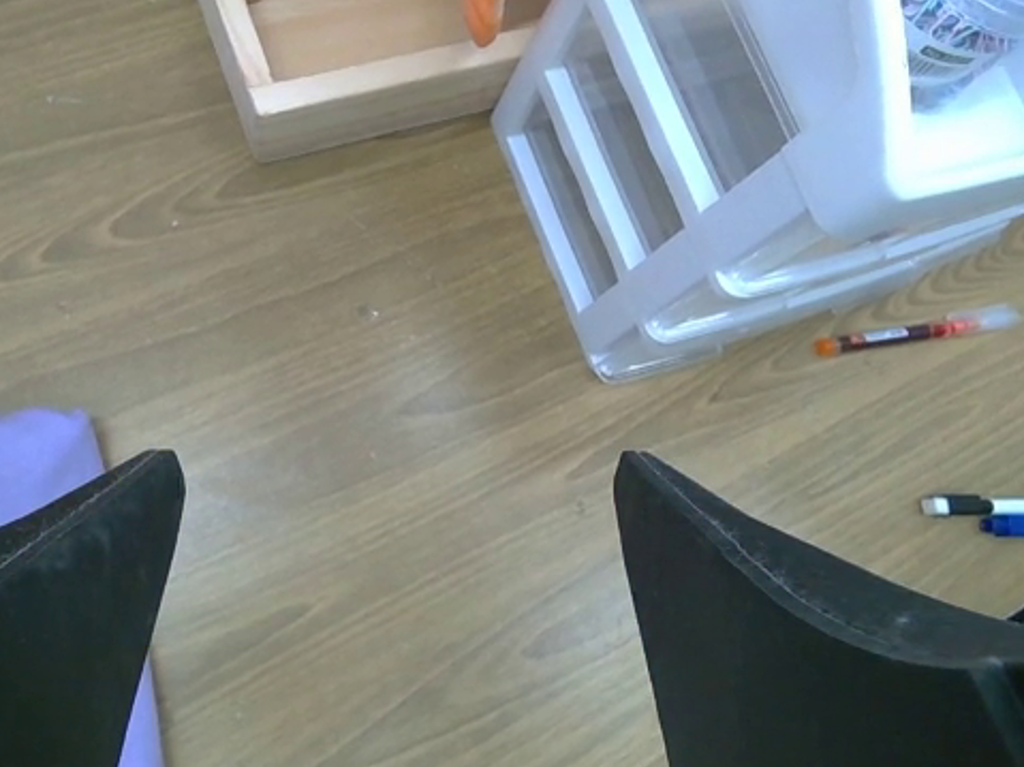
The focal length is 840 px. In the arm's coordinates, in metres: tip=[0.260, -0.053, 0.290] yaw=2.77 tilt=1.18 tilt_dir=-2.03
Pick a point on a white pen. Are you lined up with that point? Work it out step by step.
White pen: pixel (941, 505)
Going straight down, the gripper lands at: (308, 565)
Error right in the picture ≈ 0.354 m
Error up in the picture ≈ 0.036 m
Picture right, in the arm's axes = (cos(yaw), sin(yaw)) = (cos(2.77), sin(2.77)) = (-0.932, 0.363)
Picture up, in the arm's axes = (-sin(yaw), cos(yaw)) = (-0.363, -0.932)
Move = error right × picture right + error up × picture up = 0.354 × (-0.932, 0.363) + 0.036 × (-0.363, -0.932) = (-0.343, 0.095) m
New position = tip + move = (0.260, -0.053) + (-0.343, 0.095) = (-0.083, 0.042) m
Distance to move = √((-0.343)² + 0.095²) = 0.356 m
Lined up (within 0.02 m)? 0.356 ≥ 0.02, so no
